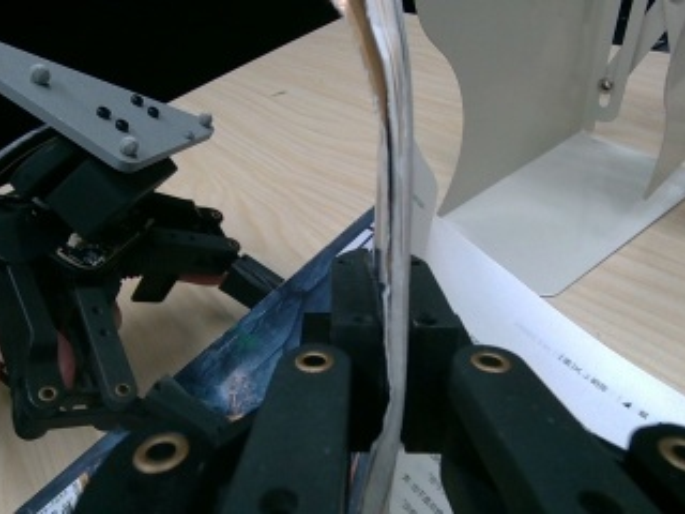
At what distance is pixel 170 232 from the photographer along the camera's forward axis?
8.50 inches

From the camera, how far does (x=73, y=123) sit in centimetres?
15.5

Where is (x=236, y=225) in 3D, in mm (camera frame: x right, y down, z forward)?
(-75, -22, 326)

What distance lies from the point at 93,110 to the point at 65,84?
1.2cm

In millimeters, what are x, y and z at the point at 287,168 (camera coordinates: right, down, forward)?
(-44, -70, 368)

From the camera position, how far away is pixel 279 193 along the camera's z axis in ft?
1.13

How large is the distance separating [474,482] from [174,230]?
18.8 cm

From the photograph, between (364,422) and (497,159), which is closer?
(364,422)

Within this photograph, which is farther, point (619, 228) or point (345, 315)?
point (619, 228)

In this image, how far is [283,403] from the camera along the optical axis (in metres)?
0.06

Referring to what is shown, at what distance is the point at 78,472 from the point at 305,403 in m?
0.20

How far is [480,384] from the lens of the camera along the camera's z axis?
0.218ft

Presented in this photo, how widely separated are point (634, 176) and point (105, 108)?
29.3cm

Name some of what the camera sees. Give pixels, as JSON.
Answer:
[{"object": "cover sheet", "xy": [392, 215]}, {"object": "white inner page", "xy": [523, 311]}]

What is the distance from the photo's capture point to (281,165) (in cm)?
37.1

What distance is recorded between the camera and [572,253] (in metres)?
0.25

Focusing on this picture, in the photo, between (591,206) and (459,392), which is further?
(591,206)

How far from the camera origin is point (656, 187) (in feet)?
0.82
